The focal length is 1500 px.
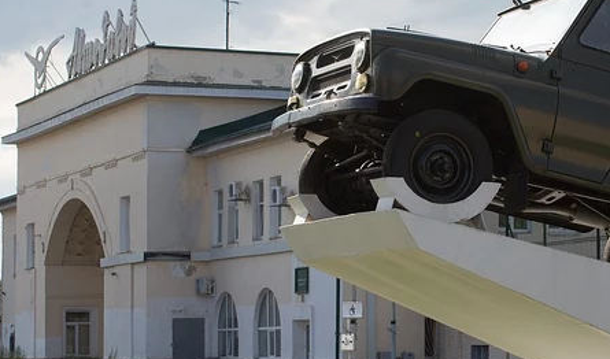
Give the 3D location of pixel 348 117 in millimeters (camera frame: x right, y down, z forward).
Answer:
(312, -443, 10689)

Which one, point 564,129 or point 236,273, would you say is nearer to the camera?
point 564,129

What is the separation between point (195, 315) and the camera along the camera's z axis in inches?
2044

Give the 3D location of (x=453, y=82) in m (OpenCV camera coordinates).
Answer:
(1.06, -0.69, 10.70)

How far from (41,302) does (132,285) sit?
10193 millimetres

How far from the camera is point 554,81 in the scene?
36.5 feet

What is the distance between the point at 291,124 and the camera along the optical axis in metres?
11.3

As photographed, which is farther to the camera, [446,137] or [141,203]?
[141,203]

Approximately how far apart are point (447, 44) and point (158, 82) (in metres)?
40.9

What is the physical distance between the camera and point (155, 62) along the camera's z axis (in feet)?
169

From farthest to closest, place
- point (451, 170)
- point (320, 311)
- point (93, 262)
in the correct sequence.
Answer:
point (93, 262)
point (320, 311)
point (451, 170)

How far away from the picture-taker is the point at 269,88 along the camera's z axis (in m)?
51.0

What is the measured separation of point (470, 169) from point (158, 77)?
41.2 m

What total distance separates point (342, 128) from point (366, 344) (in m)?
34.3

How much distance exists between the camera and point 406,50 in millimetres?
10601

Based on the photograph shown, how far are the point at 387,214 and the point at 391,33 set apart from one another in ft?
4.32

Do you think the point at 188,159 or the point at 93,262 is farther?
the point at 93,262

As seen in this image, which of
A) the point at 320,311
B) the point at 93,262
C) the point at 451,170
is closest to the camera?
the point at 451,170

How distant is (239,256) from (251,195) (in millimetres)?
2235

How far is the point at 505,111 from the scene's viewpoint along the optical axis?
11.0 metres

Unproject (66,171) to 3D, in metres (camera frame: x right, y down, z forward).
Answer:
(-9.23, -0.28, 59.09)

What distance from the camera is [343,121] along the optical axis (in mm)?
10800

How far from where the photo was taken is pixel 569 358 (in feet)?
40.9
